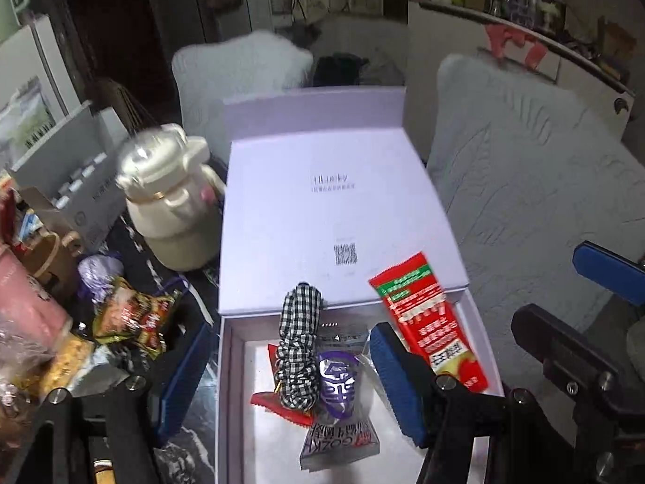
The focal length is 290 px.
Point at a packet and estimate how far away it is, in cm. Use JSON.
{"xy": [341, 436], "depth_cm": 18.4}
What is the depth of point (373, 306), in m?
0.23
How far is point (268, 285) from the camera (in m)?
0.24
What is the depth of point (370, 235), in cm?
25.4
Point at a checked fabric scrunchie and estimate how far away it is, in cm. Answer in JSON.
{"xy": [297, 379], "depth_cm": 18.8}
